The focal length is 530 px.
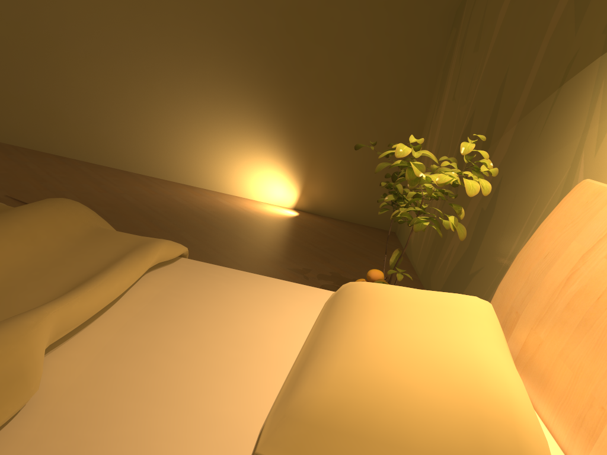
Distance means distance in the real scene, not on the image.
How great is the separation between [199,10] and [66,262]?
10.9 ft

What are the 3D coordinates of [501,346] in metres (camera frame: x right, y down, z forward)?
(0.40, 0.24, 1.06)

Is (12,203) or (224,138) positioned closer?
(12,203)

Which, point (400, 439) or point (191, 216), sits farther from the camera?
point (191, 216)

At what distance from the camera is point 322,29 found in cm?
411

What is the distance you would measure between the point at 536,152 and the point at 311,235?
6.44 feet

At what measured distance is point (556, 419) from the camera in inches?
43.6

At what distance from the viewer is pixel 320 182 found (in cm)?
440

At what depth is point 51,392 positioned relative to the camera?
873 millimetres

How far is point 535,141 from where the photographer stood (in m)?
2.04

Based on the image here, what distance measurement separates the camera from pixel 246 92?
424cm

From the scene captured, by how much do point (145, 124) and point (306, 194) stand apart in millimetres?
1447

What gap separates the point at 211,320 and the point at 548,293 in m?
0.84

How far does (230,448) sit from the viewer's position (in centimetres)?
84

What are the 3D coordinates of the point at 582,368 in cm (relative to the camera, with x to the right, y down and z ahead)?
(58, 29, 109)

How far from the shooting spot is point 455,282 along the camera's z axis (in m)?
2.61

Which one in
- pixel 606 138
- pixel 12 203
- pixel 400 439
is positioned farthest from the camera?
pixel 12 203

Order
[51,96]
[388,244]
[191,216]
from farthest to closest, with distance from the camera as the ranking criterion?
1. [51,96]
2. [388,244]
3. [191,216]

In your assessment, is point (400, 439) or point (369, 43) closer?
point (400, 439)

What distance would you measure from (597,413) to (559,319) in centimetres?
28

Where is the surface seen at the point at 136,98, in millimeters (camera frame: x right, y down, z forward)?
(-1367, -1052, 4291)

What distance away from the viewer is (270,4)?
4078 millimetres

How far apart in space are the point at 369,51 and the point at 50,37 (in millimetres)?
2550
